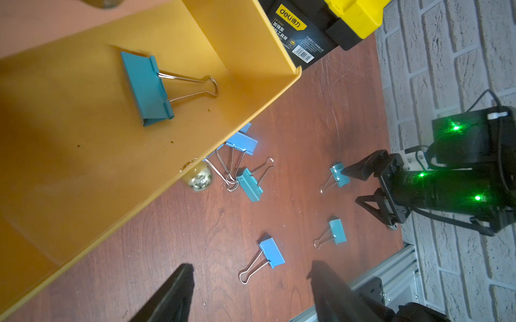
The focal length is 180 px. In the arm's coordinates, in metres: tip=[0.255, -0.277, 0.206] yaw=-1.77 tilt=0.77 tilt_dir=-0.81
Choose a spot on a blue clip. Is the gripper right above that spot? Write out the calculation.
Blue clip: pixel (272, 252)
Where the gripper would land: (189, 218)
Gap right in the image ≈ 0.137 m
Gap up in the image ≈ -0.061 m
Image right, in the arm's axes = (cos(yaw), sin(yaw)) = (cos(-1.77), sin(-1.77)) = (-0.198, -0.980)
Image up, in the arm's axes = (-sin(yaw), cos(yaw)) = (0.980, -0.198)
Move = gap right × image right + gap up × image up = 0.137 × (-0.198, -0.980) + (-0.061) × (0.980, -0.198) = (-0.087, -0.122) m
Target = tip + move = (0.255, -0.277) + (-0.087, -0.122) = (0.168, -0.399) m
Length of the move = √((-0.087)² + (-0.122)²) = 0.150 m
Lined up (within 0.02 m)? 0.150 ≥ 0.02, so no
